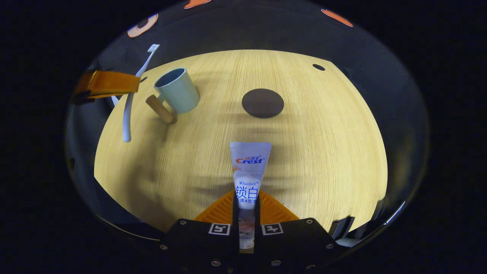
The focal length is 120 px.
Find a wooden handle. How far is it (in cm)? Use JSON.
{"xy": [159, 108], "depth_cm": 18.3}
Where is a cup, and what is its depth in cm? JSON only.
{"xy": [176, 91], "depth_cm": 19.2}
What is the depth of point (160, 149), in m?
0.225
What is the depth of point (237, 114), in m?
0.251
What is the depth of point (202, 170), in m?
0.200
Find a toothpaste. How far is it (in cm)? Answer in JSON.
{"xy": [249, 171], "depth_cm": 13.1}
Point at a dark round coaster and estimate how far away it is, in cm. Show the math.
Position in the image: (263, 103)
Edge pixels: (241, 103), (284, 103)
Size in the image = 284 - 241 = 43 px
Actual size ~ 9.8 cm
Depth = focal length * actual size / size in the image = 120 * 9.8 / 43 = 27.3 cm
